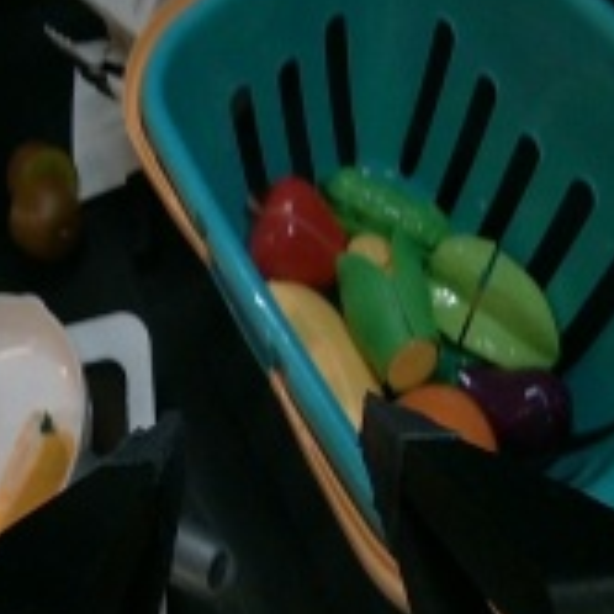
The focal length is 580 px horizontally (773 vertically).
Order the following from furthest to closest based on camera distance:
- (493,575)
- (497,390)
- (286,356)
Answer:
(497,390) → (286,356) → (493,575)

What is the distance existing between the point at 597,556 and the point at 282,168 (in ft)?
0.969

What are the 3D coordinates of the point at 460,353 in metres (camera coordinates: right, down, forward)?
(0.081, 0.019, 0.320)

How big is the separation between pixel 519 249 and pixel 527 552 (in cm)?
27.4

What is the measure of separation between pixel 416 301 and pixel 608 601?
0.768ft

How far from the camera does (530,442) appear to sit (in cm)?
29.3

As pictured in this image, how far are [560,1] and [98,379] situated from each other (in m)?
0.282

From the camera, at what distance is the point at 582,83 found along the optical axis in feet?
0.925

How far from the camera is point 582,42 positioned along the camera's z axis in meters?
0.276

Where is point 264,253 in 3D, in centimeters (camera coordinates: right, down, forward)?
(-2.5, -2.3, 33.6)

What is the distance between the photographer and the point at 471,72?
330mm

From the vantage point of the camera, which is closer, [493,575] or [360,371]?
[493,575]

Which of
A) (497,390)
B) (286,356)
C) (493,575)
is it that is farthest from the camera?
(497,390)

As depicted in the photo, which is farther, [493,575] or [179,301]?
[179,301]

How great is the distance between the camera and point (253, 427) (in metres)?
0.330

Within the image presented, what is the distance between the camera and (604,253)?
0.958 feet

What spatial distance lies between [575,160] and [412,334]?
0.325 ft

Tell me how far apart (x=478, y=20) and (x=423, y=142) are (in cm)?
6.8

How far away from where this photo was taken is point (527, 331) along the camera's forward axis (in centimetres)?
31.2

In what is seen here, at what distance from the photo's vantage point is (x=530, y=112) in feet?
1.015

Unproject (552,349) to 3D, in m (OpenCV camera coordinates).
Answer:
(0.125, 0.017, 0.309)

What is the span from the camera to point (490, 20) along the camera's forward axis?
31.0cm

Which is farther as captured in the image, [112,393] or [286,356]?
[112,393]
